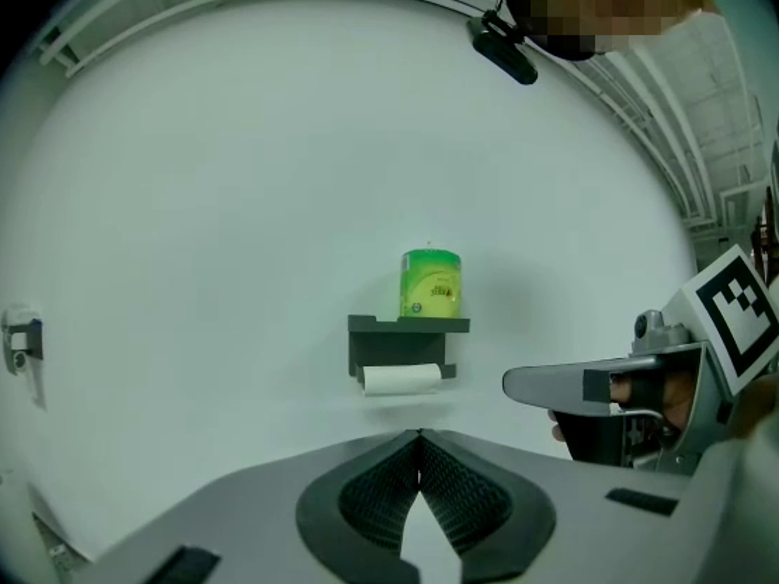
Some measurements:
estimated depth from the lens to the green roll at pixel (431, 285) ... 27.7 cm
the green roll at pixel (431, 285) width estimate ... 8.6 cm
